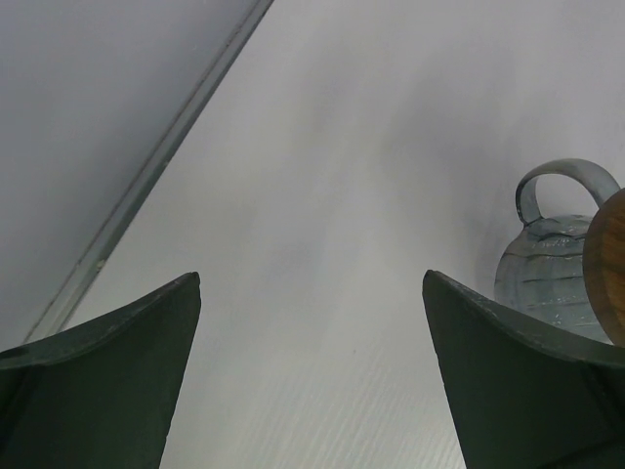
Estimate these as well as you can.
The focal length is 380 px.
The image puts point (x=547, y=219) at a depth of 24.4 cm.
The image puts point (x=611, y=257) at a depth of 15.3 cm.
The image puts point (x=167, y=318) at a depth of 11.8 cm.
